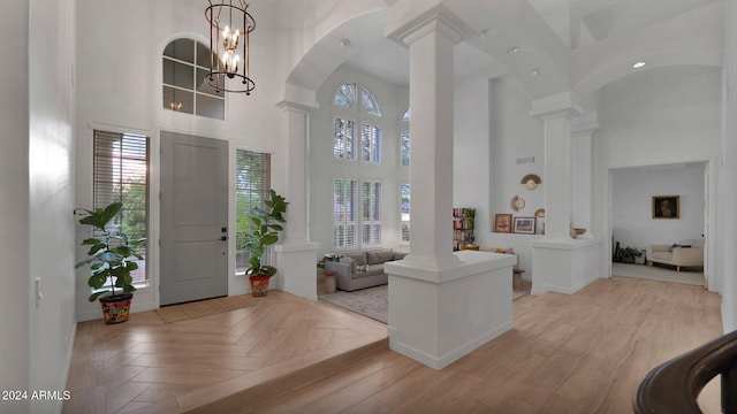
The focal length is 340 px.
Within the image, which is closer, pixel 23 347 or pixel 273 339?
pixel 23 347

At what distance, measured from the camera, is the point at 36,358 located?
4.78ft

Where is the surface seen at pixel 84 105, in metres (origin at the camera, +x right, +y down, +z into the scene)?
(-3.15, -1.13, 3.76)

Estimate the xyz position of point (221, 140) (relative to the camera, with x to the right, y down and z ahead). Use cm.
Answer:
(-207, -93, 479)

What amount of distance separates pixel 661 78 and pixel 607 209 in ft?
8.18

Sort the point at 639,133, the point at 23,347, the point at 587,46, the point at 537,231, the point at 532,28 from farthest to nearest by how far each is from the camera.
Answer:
the point at 537,231, the point at 639,133, the point at 587,46, the point at 532,28, the point at 23,347

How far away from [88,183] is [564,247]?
633 cm

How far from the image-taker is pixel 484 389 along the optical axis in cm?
248

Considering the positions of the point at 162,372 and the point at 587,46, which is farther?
the point at 587,46

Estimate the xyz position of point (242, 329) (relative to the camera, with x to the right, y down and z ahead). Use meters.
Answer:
(-1.29, 1.26, 3.47)

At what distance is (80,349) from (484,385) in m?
3.45

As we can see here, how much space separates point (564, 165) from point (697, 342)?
2833 mm

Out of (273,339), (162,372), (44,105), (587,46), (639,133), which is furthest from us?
(639,133)

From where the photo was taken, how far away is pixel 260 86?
5172 millimetres

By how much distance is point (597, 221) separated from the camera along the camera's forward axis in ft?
21.6

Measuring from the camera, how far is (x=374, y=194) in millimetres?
9352

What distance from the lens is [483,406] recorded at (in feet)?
7.43

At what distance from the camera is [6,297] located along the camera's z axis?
1243 millimetres

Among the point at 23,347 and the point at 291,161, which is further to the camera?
the point at 291,161

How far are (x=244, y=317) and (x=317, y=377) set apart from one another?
158 cm

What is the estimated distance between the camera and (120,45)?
400cm

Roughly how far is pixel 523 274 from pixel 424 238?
235 inches

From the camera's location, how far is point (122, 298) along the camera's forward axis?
12.1 ft
